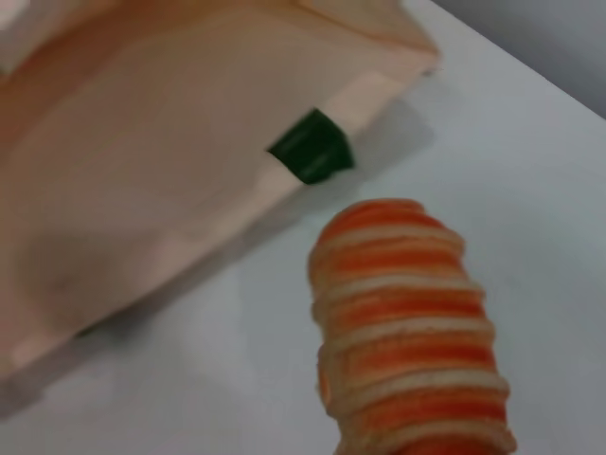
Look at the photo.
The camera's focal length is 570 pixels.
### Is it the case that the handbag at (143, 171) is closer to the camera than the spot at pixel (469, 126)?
Yes.

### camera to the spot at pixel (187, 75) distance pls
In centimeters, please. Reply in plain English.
Relative to the camera, the spot at pixel (187, 75) sits at a depth of 36.8 centimeters.

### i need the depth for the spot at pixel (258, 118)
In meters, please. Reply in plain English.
From where the picture was taken, the spot at pixel (258, 118) is about 0.358 meters away.

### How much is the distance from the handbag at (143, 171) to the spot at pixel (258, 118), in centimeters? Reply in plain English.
The distance of the handbag at (143, 171) from the spot at pixel (258, 118) is about 7.8 centimeters.

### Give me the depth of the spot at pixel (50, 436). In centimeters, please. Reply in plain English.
From the lens, the spot at pixel (50, 436) is about 27.8 centimeters away.

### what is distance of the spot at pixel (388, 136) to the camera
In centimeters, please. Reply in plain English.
The spot at pixel (388, 136) is at a depth of 38.7 centimeters.

